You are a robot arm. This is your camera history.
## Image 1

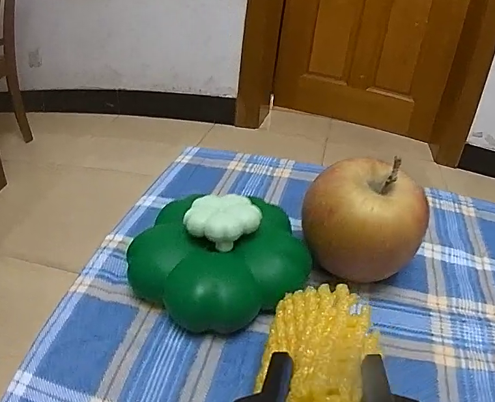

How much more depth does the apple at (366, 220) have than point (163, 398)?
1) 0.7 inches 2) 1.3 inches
2
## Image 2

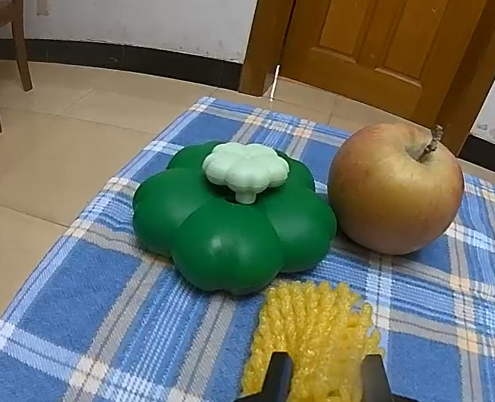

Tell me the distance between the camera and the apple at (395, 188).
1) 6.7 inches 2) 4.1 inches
1
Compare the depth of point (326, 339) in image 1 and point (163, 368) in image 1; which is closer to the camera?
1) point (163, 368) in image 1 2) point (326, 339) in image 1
2
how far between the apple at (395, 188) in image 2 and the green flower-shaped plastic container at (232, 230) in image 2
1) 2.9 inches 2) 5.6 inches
1
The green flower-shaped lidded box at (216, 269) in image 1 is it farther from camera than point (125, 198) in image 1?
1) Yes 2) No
2
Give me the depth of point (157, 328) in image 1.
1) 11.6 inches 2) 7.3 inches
2
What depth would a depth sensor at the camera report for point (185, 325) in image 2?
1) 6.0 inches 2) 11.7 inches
1
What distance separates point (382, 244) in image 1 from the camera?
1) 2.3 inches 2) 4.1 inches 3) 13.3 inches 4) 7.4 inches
4
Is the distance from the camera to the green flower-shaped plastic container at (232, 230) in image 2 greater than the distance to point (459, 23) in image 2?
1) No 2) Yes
1
